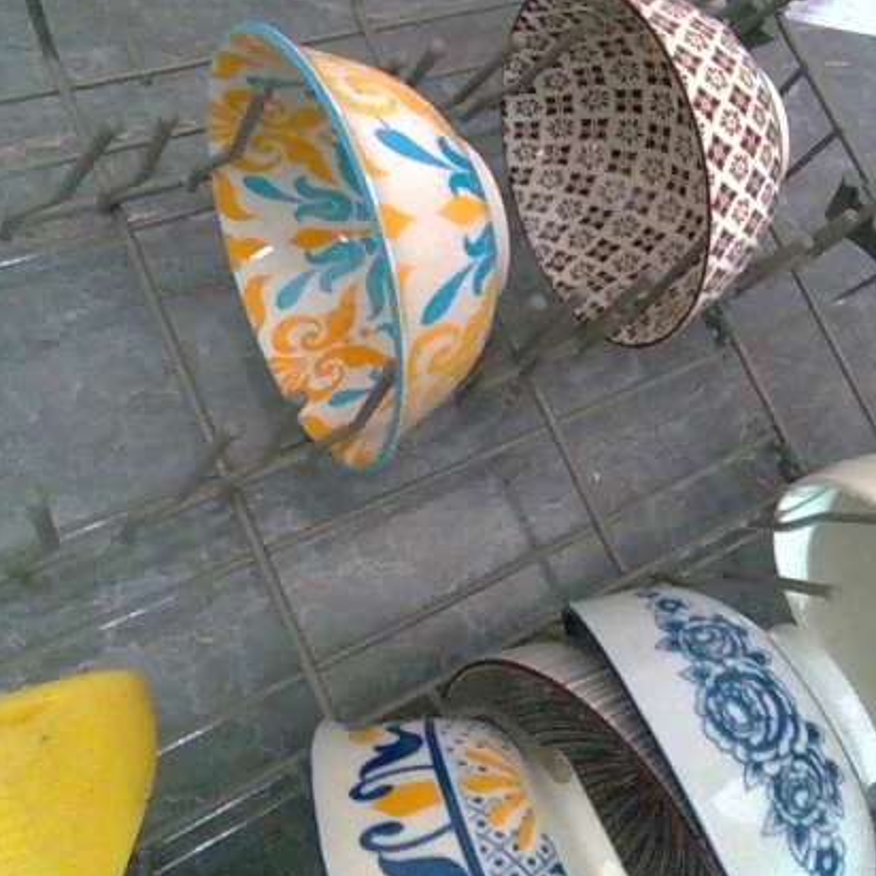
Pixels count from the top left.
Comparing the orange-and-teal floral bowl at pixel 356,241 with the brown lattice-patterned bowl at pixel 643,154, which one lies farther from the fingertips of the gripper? the brown lattice-patterned bowl
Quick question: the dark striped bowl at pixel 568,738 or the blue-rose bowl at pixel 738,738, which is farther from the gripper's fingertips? the dark striped bowl
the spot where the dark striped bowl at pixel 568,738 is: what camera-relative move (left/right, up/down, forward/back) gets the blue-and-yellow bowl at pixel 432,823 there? 30 millimeters right, 2 millimeters up, 40 millimeters forward
